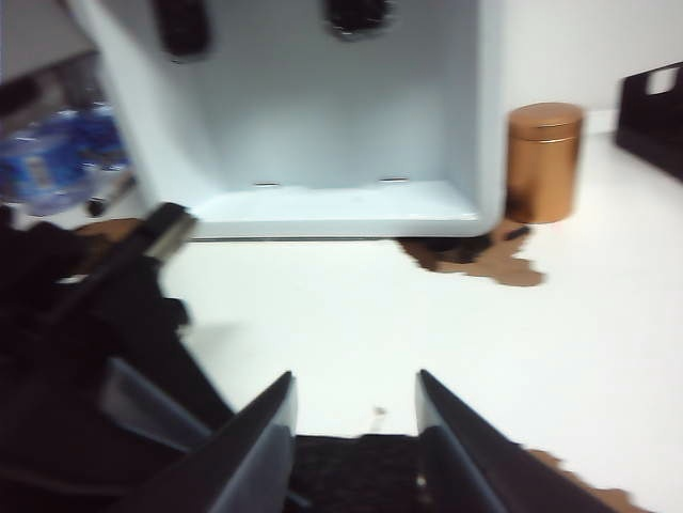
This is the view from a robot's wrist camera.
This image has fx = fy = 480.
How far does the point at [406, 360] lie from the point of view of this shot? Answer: Approximately 224 mm.
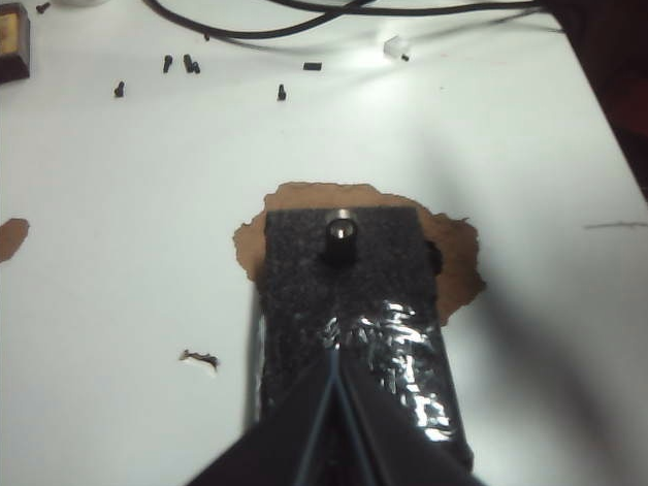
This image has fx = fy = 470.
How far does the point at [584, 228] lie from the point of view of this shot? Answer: Approximately 241 mm.
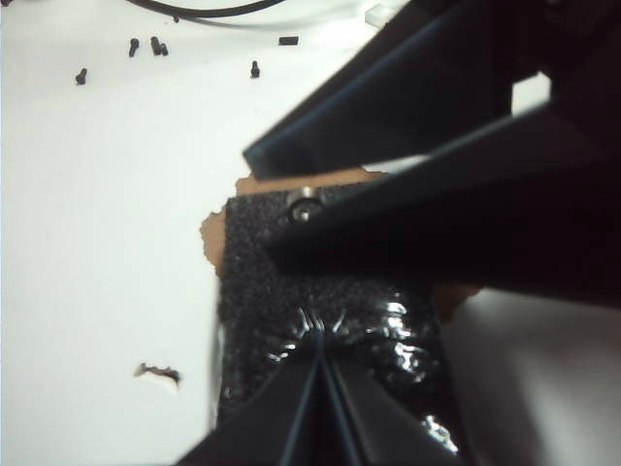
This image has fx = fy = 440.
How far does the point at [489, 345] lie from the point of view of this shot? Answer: Approximately 167 mm.
